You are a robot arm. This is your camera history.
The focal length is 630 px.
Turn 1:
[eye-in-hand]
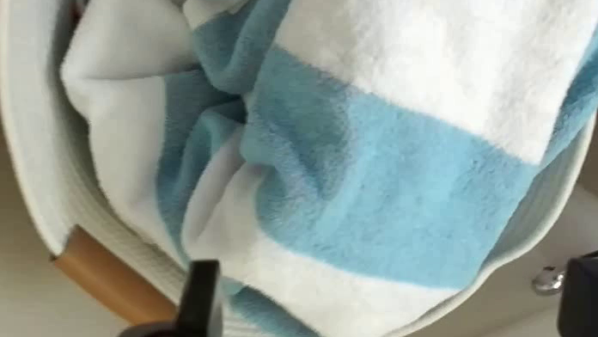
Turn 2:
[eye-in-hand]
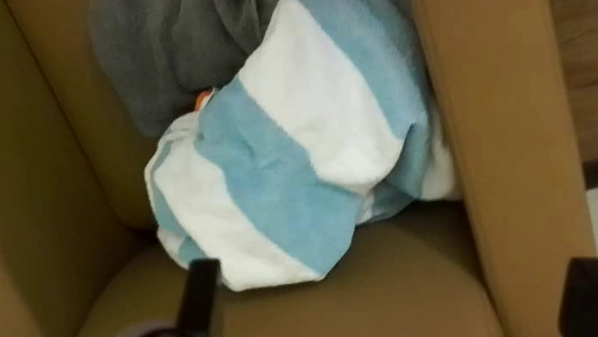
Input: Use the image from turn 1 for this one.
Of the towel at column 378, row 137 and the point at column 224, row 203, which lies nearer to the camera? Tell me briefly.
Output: The towel at column 378, row 137.
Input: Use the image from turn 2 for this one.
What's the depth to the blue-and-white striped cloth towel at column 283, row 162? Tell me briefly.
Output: It's roughly 65.7 cm from the lens.
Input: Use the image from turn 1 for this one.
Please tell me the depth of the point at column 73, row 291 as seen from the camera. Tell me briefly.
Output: It's about 93.1 cm away.
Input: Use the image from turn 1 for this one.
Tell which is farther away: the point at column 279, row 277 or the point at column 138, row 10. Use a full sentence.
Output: The point at column 138, row 10 is the more distant one.
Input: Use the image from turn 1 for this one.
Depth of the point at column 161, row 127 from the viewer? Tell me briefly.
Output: It's 46.6 cm away.
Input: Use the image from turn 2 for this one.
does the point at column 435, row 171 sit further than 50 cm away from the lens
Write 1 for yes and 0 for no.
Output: 1
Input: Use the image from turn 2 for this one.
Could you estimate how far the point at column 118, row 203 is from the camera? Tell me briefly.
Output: Estimated at 100.0 cm.
